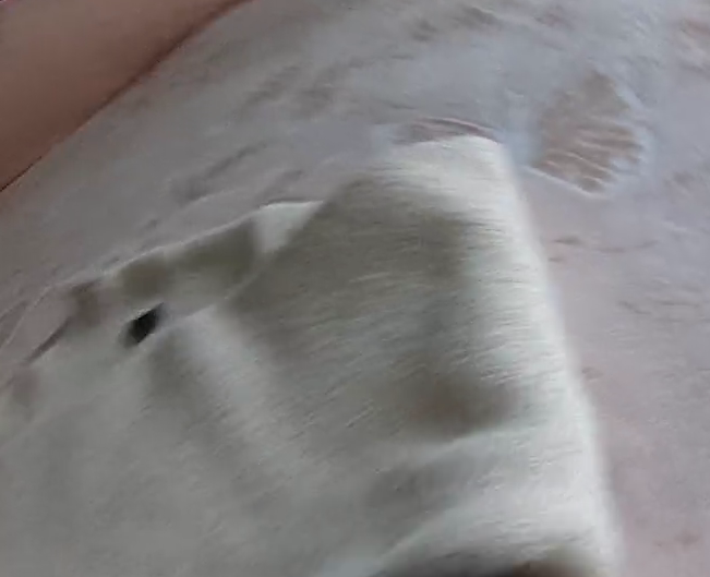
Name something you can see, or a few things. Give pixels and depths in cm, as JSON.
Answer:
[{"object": "cream garment", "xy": [374, 361], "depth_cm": 19.2}]

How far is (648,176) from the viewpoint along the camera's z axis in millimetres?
225

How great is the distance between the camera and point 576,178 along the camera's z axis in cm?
24.0

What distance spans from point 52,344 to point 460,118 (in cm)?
24.3

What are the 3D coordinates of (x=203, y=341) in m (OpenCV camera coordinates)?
(-0.058, 0.019, 0.253)

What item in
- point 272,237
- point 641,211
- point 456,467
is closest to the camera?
point 456,467

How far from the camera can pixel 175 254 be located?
0.303 meters

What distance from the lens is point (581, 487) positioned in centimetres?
12.5

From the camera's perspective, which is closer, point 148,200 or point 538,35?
point 538,35

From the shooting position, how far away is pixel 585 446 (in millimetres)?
134

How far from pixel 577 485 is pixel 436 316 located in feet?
0.231

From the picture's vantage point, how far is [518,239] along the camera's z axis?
0.191 metres

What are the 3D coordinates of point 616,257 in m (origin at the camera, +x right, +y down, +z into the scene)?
(0.083, -0.012, 0.205)

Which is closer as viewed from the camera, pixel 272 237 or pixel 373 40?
pixel 272 237

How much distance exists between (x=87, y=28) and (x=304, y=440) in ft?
2.142

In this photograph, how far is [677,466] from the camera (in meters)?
0.148

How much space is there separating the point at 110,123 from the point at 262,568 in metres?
0.536

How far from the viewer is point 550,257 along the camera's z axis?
0.713ft
